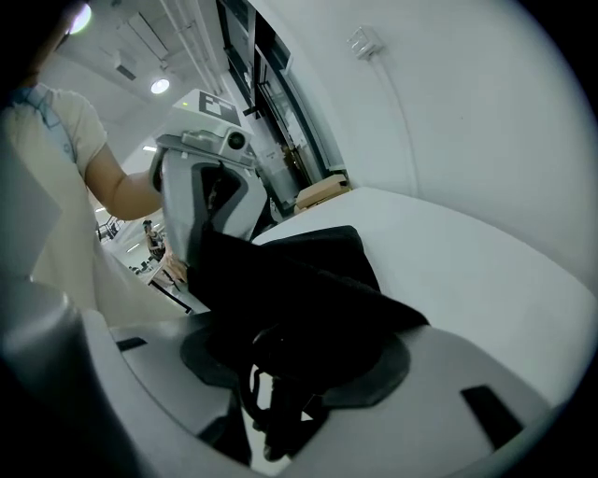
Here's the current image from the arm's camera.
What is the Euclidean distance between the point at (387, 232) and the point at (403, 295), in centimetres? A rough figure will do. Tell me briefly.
Approximately 17 cm.
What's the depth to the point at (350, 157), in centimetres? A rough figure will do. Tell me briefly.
Looks like 60 cm.
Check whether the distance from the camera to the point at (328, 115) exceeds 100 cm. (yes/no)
No
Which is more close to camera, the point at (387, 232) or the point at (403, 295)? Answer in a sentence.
I'd say the point at (403, 295).
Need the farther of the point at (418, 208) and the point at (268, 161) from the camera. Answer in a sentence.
That's the point at (268, 161).
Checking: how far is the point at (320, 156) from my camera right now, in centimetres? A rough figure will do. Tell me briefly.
Roughly 147 cm from the viewpoint.
